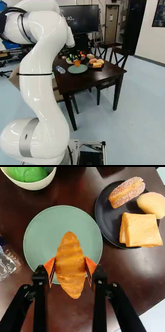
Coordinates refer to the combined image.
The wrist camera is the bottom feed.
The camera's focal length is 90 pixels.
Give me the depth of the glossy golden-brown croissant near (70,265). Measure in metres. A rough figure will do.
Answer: 0.17 metres
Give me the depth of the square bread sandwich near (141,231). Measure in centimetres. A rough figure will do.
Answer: 29 centimetres
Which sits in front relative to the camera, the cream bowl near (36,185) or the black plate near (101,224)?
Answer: The cream bowl
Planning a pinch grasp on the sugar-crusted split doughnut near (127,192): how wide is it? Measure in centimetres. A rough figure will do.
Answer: 6 centimetres
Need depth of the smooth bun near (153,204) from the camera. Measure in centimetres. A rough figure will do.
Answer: 29 centimetres
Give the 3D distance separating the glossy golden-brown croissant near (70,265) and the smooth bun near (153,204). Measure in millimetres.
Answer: 349 millimetres
